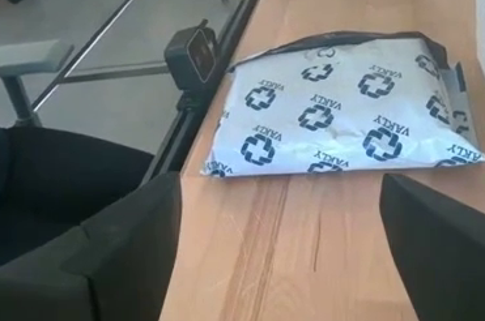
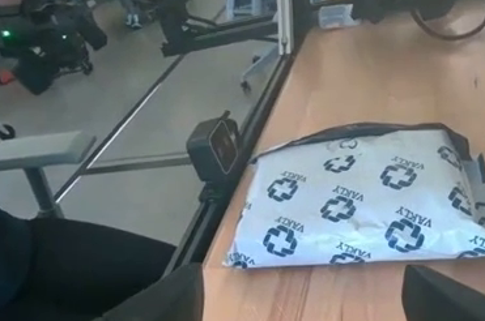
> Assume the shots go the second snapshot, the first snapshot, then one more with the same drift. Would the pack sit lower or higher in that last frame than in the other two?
higher
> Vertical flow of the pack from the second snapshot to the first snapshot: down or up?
up
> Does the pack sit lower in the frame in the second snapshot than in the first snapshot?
yes
